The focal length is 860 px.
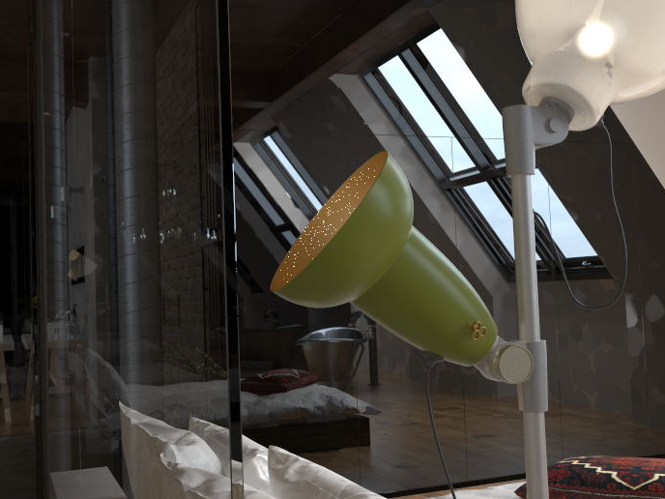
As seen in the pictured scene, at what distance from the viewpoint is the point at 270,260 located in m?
4.55

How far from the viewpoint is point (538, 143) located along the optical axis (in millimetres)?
928

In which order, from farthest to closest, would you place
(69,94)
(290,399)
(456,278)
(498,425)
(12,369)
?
1. (498,425)
2. (290,399)
3. (12,369)
4. (69,94)
5. (456,278)

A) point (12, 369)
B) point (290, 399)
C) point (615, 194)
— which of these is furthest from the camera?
point (615, 194)

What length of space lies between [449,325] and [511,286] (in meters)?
4.33

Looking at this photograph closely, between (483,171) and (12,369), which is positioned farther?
(483,171)

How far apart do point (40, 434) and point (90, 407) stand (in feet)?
8.55

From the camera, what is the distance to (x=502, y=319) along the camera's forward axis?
5.04 metres

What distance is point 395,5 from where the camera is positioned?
4910mm

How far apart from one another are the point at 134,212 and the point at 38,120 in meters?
3.13

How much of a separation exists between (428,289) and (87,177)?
3.49 feet

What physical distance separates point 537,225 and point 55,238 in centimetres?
323

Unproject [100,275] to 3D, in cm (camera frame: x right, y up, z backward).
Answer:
(-41, -4, -152)

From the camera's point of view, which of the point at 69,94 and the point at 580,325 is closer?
the point at 69,94

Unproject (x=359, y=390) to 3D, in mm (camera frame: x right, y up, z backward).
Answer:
(146, -768, -4693)

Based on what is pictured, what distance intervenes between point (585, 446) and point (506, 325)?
92 centimetres

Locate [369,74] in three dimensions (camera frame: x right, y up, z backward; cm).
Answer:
(21, 99, -483)

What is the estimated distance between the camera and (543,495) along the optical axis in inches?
35.5

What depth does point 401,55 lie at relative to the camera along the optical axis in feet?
16.1

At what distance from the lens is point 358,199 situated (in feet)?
3.10

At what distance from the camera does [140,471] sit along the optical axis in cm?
110

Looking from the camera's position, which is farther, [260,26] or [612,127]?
[612,127]

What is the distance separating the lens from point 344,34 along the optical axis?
15.7 feet
